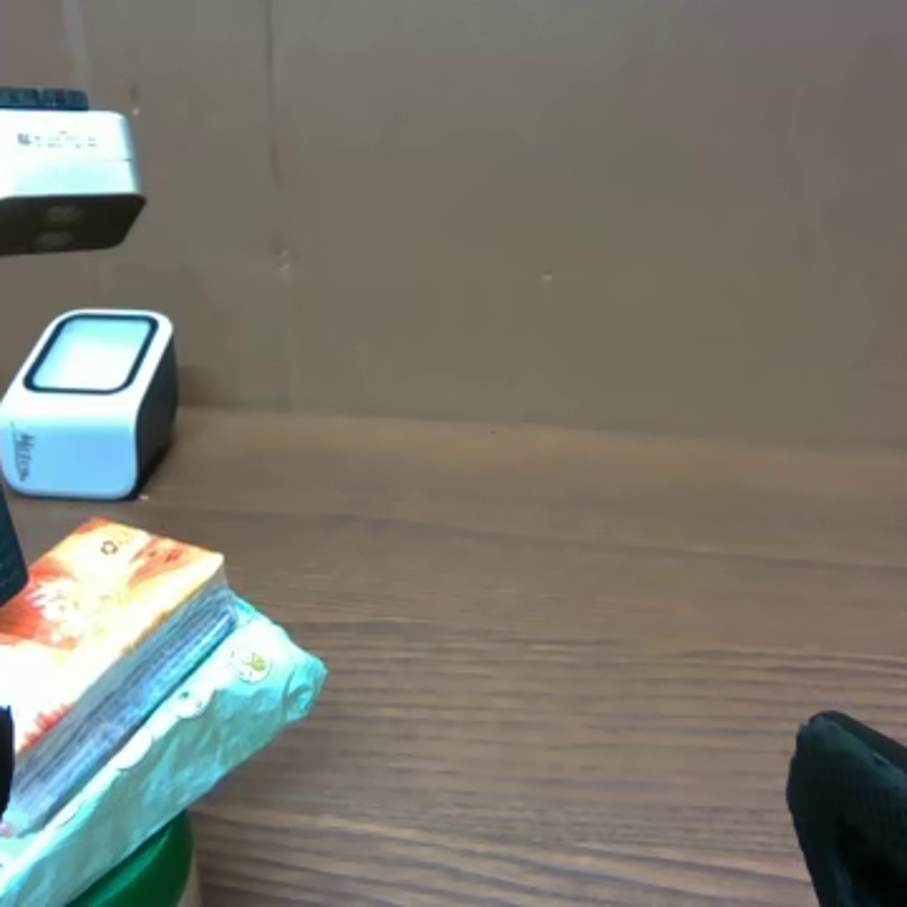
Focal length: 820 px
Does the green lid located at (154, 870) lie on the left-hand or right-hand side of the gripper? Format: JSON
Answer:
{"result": "left"}
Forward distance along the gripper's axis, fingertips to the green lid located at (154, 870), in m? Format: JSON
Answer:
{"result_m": 0.065}
